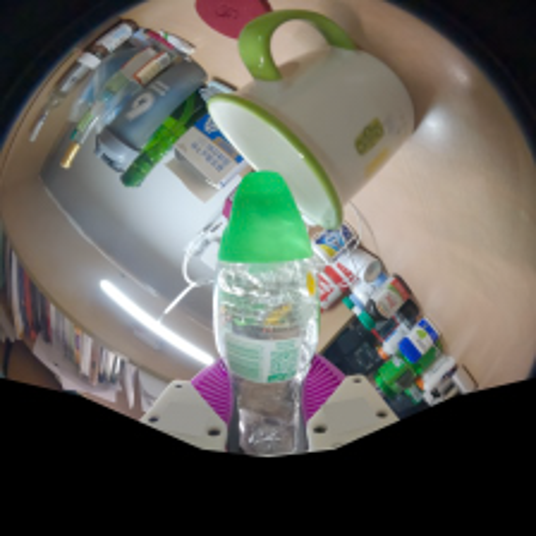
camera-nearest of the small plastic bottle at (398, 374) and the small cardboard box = small cardboard box
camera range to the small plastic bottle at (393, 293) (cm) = 33.2
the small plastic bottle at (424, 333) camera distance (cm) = 31.1
